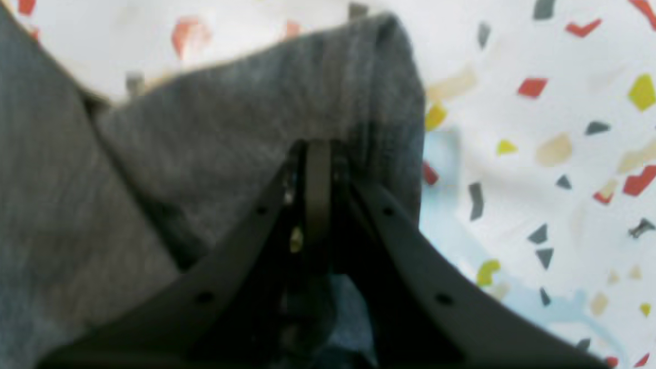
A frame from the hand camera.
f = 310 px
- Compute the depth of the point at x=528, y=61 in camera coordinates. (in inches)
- 4.1 inches
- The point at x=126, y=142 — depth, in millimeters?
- 105 millimeters
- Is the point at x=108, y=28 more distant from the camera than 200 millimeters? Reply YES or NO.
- NO
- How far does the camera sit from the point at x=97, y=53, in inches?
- 4.2 inches
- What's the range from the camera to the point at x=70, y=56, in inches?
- 4.2 inches
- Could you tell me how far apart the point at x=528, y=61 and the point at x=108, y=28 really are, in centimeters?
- 14.5 centimeters
